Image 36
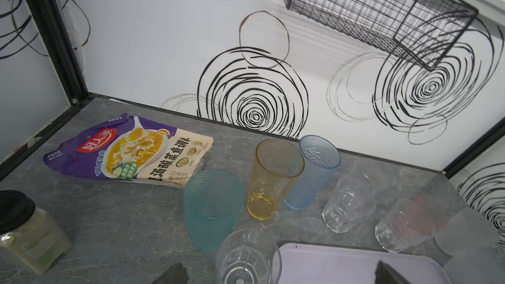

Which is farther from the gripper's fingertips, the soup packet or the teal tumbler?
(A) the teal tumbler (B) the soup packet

B

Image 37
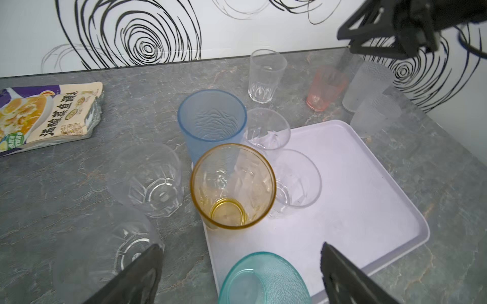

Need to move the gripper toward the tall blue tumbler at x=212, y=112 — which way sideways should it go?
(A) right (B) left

B

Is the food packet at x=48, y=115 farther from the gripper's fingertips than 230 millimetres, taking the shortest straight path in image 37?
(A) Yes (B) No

A

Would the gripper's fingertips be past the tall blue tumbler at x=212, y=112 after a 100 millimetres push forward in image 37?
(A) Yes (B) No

B

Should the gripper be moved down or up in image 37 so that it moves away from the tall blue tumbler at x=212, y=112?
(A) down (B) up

A

